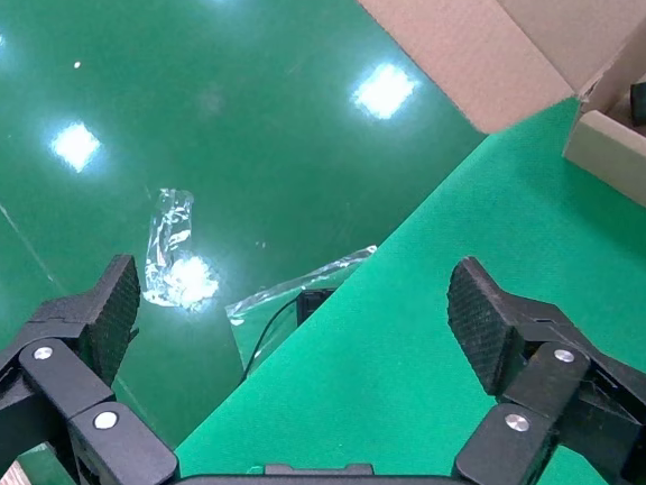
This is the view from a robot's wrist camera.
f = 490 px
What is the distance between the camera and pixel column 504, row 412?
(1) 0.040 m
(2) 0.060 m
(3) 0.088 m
3
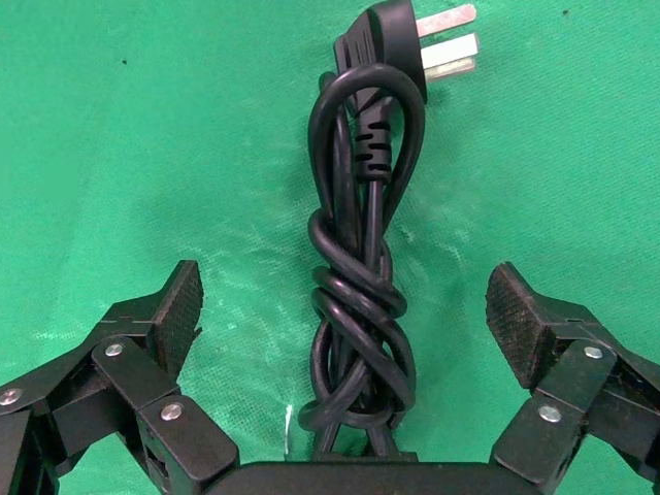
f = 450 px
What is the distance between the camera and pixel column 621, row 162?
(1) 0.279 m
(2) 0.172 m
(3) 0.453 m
2
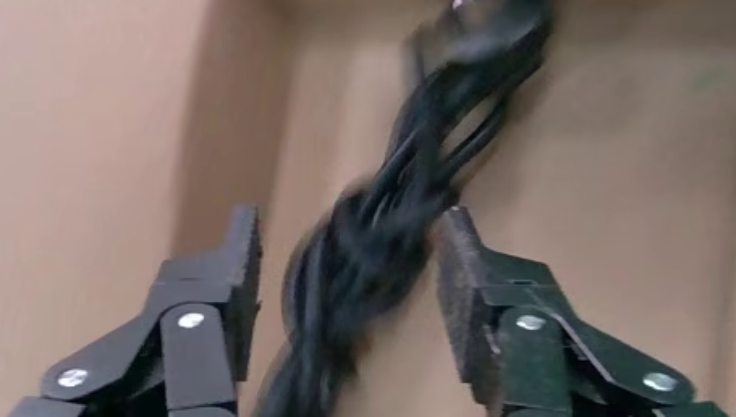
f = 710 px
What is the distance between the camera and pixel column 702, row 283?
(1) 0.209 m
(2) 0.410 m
1
